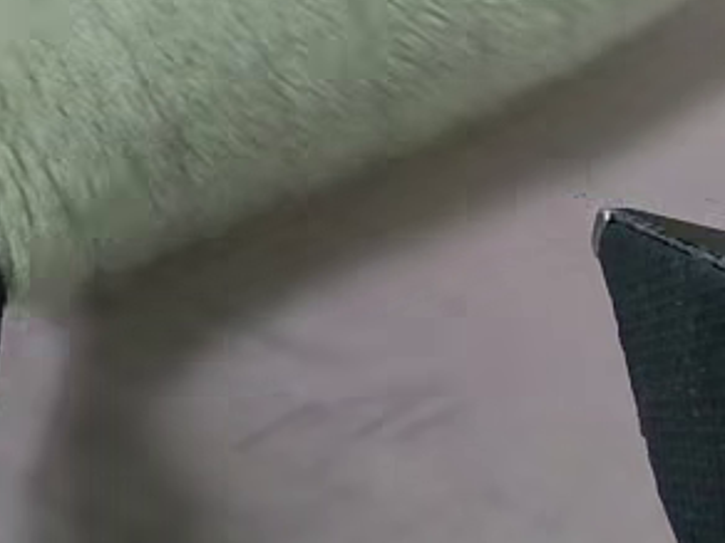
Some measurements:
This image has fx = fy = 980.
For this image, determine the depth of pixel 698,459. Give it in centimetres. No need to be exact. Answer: 9
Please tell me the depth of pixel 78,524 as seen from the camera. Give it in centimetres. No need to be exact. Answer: 11
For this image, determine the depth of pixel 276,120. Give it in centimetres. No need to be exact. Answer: 10
